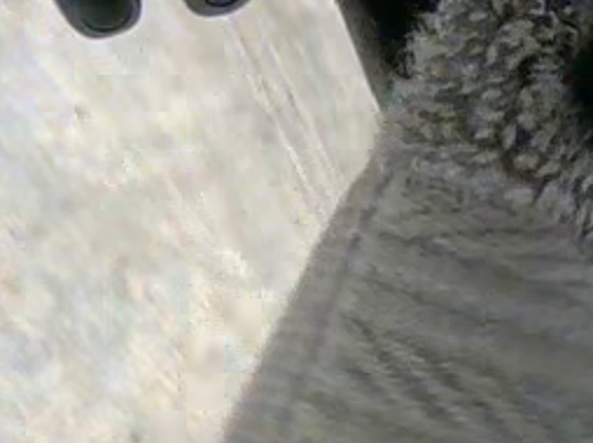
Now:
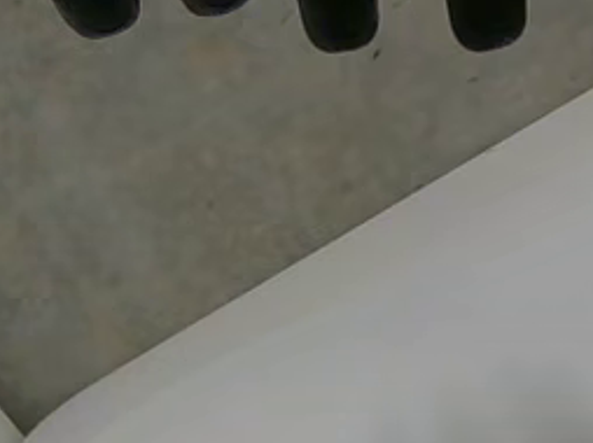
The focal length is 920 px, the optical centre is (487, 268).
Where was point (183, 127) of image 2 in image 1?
out of view
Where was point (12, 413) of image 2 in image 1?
out of view
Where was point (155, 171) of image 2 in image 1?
out of view
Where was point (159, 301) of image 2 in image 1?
out of view
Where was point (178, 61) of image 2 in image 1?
out of view
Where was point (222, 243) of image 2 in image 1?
out of view
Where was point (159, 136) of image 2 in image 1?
out of view
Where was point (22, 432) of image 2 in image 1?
out of view
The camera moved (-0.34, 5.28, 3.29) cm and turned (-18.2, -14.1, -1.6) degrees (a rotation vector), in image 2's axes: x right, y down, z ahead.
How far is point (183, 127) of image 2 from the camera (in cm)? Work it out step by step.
Same point in image 1: out of view, so can't triangulate
Estimated depth ≈ 63.1 cm
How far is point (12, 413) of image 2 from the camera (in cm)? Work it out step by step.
Same point in image 1: out of view, so can't triangulate
Estimated depth ≈ 65.4 cm
